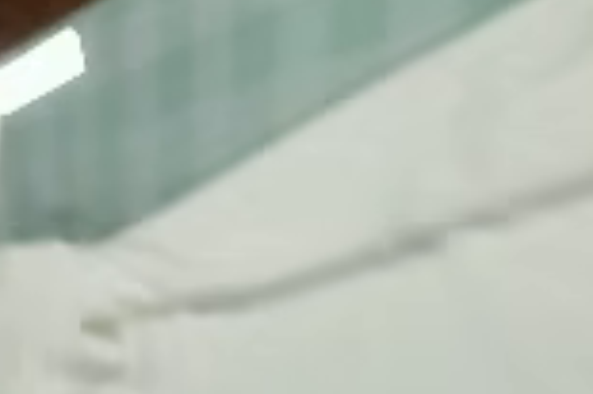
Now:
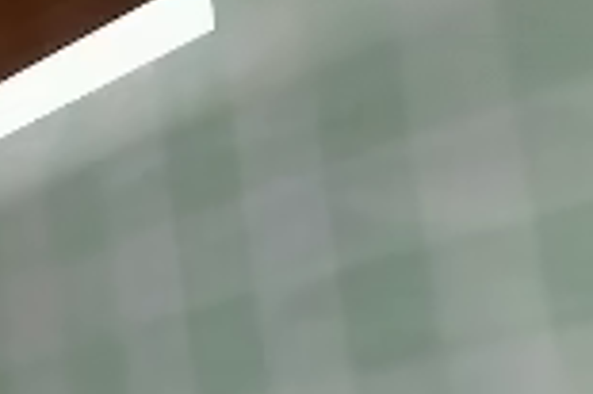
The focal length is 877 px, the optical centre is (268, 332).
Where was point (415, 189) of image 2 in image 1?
out of view
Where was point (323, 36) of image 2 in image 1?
out of view
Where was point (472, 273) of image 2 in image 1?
out of view
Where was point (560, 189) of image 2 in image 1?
out of view
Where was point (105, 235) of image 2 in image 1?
[381, 35]
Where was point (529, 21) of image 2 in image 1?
out of view
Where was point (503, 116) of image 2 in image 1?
out of view
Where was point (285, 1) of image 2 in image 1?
out of view
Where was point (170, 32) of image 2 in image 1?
out of view
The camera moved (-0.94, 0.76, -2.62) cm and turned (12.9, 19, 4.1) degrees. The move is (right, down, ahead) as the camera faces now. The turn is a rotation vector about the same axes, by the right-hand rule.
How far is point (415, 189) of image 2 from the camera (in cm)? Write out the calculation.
In image 1: out of view, so can't triangulate
Estimated depth ~ 33.1 cm
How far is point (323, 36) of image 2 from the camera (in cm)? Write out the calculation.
In image 1: out of view, so can't triangulate
Estimated depth ~ 36.0 cm
